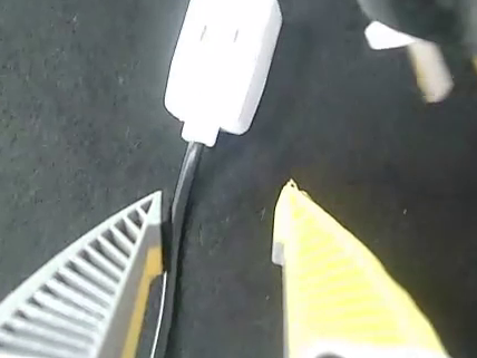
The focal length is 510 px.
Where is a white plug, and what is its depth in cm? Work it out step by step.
Pixel: (226, 45)
Endpoints: (175, 49), (266, 74)
Span in the image = sqrt((266 - 175)^2 + (74 - 49)^2) = 94 px
True span: about 3.4 cm
Distance from the camera = focal length * true span / span in the image = 510 * 3.4 / 94 = 18.4 cm
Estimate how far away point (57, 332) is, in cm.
8.3
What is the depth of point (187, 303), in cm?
16.8
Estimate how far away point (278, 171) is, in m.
0.17
